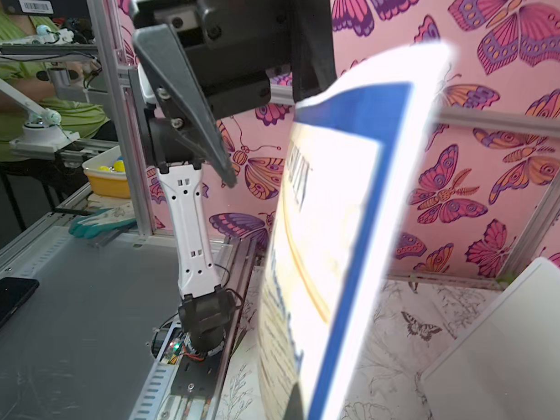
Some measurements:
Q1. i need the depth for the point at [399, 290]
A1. 0.746m

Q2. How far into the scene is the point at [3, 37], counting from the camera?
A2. 1.230m

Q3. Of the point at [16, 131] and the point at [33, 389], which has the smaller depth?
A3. The point at [33, 389]

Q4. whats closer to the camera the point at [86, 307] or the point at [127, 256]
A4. The point at [86, 307]

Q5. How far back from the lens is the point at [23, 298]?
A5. 0.667m

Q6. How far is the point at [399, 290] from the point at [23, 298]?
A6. 0.822m

